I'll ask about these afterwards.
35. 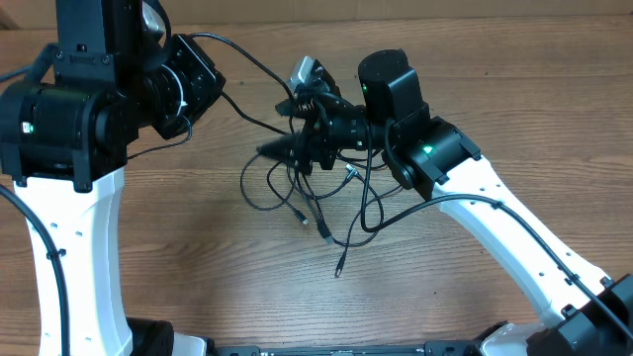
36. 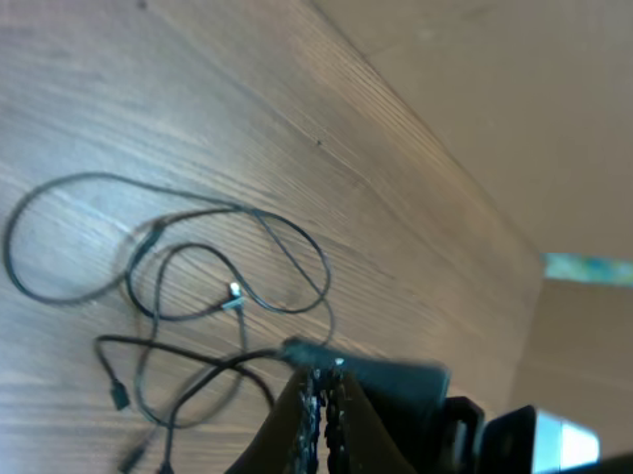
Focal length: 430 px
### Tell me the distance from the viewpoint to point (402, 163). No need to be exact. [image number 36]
703 mm

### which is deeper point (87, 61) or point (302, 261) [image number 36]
point (302, 261)

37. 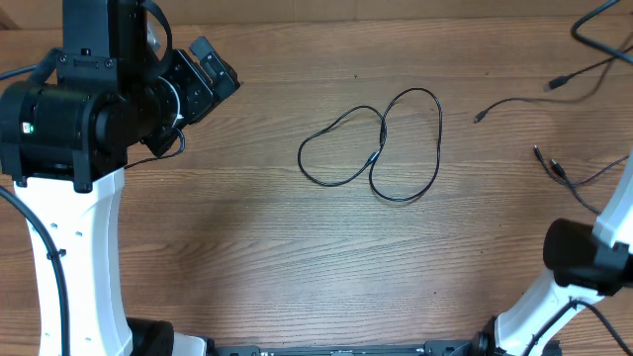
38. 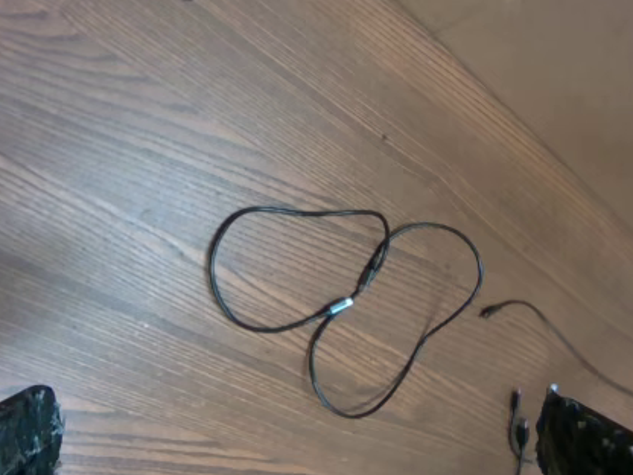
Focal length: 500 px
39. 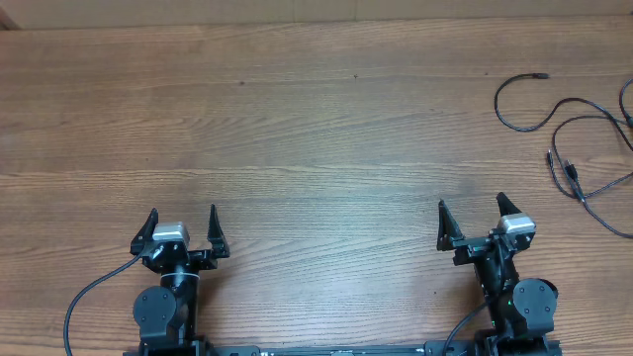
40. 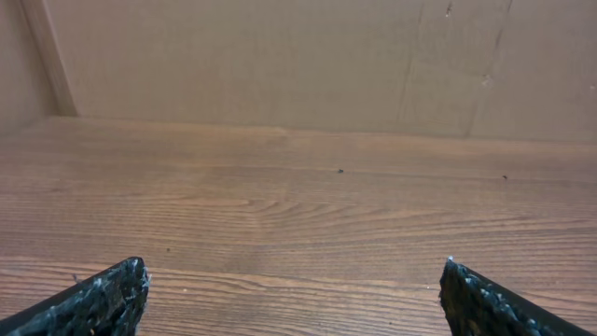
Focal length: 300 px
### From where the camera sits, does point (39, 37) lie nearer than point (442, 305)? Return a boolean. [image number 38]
true

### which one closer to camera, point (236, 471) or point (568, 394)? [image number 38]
point (236, 471)

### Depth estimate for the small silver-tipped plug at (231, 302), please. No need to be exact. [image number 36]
527 mm

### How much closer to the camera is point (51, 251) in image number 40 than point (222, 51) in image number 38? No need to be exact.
170 mm

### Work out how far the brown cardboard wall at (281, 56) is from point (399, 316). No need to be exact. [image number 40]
466 mm

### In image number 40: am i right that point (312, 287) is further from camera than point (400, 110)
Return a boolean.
false

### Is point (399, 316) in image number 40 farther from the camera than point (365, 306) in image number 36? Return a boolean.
false

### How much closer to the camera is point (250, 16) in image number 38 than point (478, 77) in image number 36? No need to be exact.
82 mm

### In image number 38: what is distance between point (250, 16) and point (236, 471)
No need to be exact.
465 mm

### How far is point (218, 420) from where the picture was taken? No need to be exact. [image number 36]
526 mm

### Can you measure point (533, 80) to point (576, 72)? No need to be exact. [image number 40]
72 mm

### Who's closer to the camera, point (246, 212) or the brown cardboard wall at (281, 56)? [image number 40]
point (246, 212)

